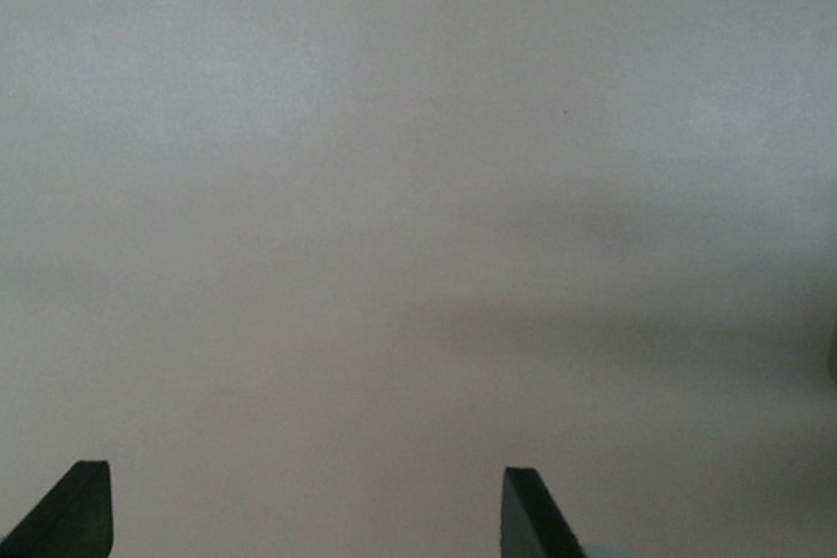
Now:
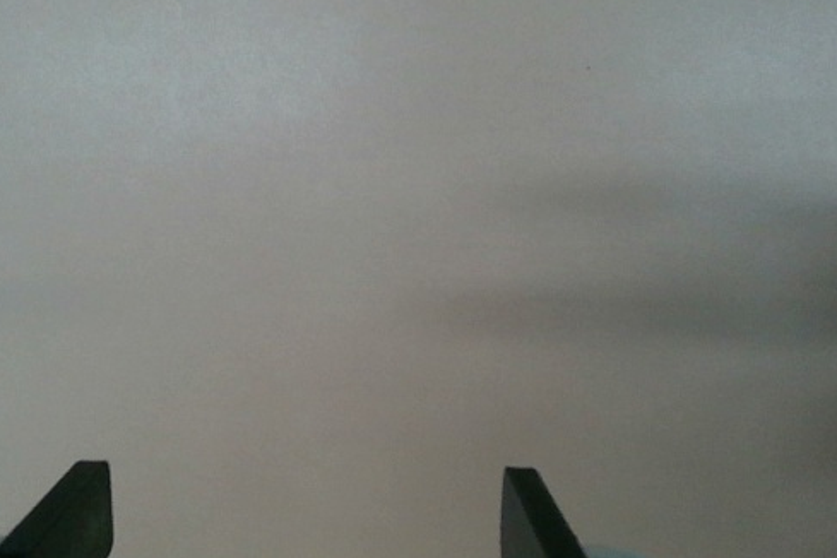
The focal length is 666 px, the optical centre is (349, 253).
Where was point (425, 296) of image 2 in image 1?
[393, 324]
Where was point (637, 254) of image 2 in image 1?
[602, 295]
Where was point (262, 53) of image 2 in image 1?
[248, 75]
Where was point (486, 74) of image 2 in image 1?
[466, 111]
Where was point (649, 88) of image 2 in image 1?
[623, 135]
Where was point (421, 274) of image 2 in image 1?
[391, 302]
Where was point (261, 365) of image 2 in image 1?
[227, 381]
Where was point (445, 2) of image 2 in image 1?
[431, 38]
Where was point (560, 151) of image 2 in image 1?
[533, 191]
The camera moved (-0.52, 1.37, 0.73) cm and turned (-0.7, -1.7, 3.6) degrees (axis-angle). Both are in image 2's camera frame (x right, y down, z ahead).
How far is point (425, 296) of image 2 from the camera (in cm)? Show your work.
Match in image 1: (393, 324)
Lens distortion: small
With the camera's turn undone = (393, 324) rotated by (0.7, 1.7, -3.6) degrees = (417, 312)
Parallax in y = 312 - 296 = 16 px
Pixels from centre = 312 - 253 = 59 px
Depth = (focal length · move down - pixels from centre · move ahead) / parallax = (666 · 1.37 - 59 · 0.73) / 16 = (912.42 - 43.07) / 16 = 869.35 / 16 = 54.3 cm
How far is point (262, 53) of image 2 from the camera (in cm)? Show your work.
Match in image 1: (248, 75)
Lens distortion: small
With the camera's turn undone = (248, 75) rotated by (0.7, 1.7, -3.6) degrees = (257, 73)
Parallax in y = 73 - 53 = 20 px
Pixels from centre = 73 - 253 = -180 px
Depth = (focal length · move down - pixels from centre · move ahead) / parallax = (666 · 1.37 - (-180) · 0.73) / 20 = (912.42 - (-131.4)) / 20 = 1043.82 / 20 = 52.2 cm
